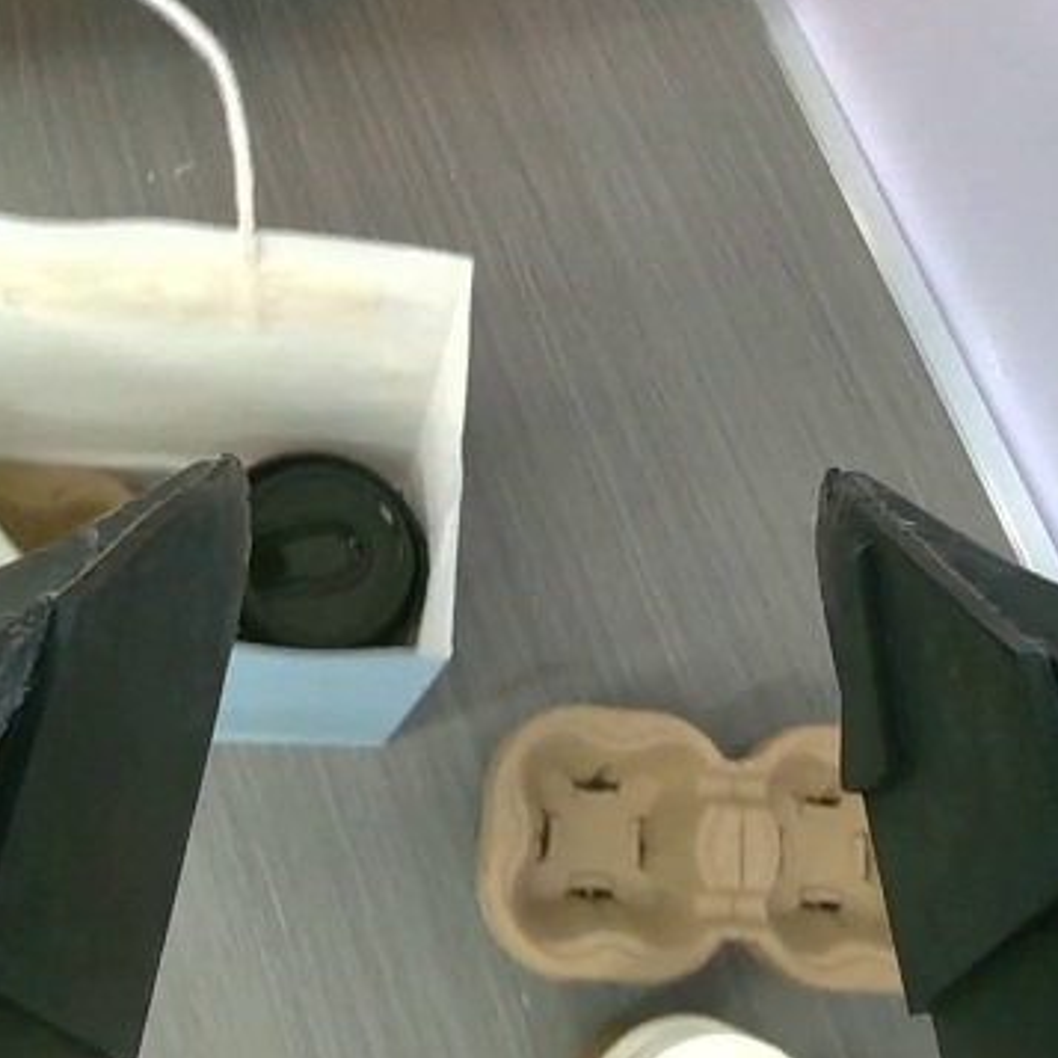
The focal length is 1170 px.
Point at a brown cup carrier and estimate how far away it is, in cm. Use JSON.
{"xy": [641, 849], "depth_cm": 51.7}
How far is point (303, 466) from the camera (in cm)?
44.6
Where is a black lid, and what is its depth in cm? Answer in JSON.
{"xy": [339, 549], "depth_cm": 43.6}
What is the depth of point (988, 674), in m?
0.09
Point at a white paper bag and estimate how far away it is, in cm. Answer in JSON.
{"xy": [125, 345], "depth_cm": 37.8}
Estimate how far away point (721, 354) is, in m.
0.65
